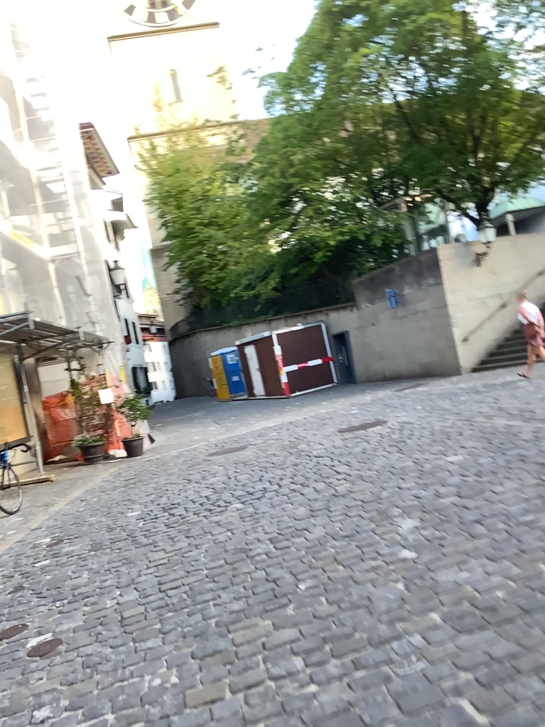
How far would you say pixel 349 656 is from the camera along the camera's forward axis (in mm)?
2514

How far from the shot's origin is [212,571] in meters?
3.92

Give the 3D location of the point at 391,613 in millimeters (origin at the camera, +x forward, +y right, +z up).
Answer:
(2801, 561, -1199)

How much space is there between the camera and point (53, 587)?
14.0 ft

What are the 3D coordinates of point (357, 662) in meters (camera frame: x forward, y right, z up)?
(2.45, 0.35, -1.25)

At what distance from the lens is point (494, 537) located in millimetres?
3469

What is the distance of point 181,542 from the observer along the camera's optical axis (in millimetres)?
4688

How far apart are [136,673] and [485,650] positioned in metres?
1.56

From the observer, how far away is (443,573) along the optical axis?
10.2 feet

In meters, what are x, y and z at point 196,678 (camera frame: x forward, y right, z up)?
(2.63, -0.33, -1.41)

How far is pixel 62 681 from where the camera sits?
287 centimetres

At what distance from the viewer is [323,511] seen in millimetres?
4742

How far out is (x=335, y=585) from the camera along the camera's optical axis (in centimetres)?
327

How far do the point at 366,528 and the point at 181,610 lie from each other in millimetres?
1392
